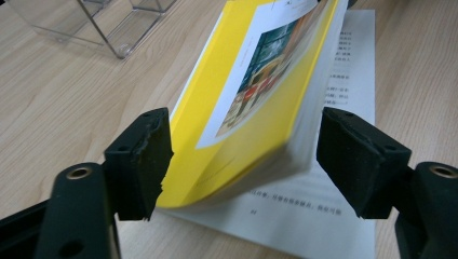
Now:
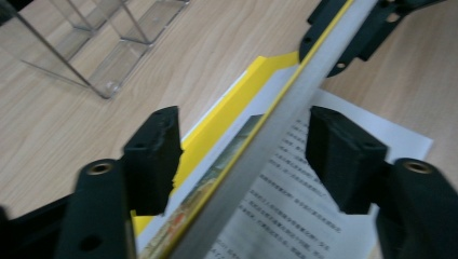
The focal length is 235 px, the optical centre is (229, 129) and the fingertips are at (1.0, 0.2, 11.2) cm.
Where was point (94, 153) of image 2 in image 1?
[107, 107]
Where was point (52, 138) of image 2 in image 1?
[63, 96]
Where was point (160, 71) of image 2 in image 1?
[173, 36]
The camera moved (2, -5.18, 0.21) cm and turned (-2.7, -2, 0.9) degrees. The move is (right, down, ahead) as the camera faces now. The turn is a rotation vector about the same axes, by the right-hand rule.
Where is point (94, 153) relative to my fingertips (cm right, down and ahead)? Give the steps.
In image 1: (107, 107)
Lens distortion: small
Without the rotation = (107, 107) rotated by (2.7, 2, -0.9) degrees = (116, 98)
Parallax in y = 98 - 153 = -55 px
Pixels from centre = 98 - 129 = -31 px
Depth = (focal length * move down - pixels from centre * move ahead) / parallax = (235 * (-5.18) - (-31) * 0.21) / (-55) = (-1217.3 - (-6.51)) / (-55) = -1210.79 / (-55) = 22.0 cm
Right of the camera = (x - centre x) * depth / focal length = (94 - 229) * 22.0 / 235 = -12.6 cm
Down from the camera = (y - centre y) * depth / focal length = (153 - 129) * 22.0 / 235 = 2.2 cm
Offset = (right, down, depth) - fingertips = (-12.6, 2.2, 22.0) - (1.0, 0.2, 11.2) = (-13.6, 2.0, 10.8) cm
Is that point where the fingertips would close? no
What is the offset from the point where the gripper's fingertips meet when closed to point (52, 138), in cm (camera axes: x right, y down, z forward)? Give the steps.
In image 1: (63, 96)
Lens distortion: small
Without the rotation = (63, 96) rotated by (2.7, 2, -0.9) degrees = (73, 88)
Parallax in y = 88 - 138 = -50 px
Pixels from centre = 88 - 129 = -41 px
Depth = (focal length * move down - pixels from centre * move ahead) / parallax = (235 * (-5.18) - (-41) * 0.21) / (-50) = (-1217.3 - (-8.61)) / (-50) = -1208.69 / (-50) = 24.2 cm
Right of the camera ≈ -18.4 cm
Down from the camera ≈ 0.9 cm
Offset = (right, down, depth) - fingertips = (-18.4, 0.9, 24.2) - (1.0, 0.2, 11.2) = (-19.4, 0.7, 13.0) cm
Is that point where the fingertips would close? no
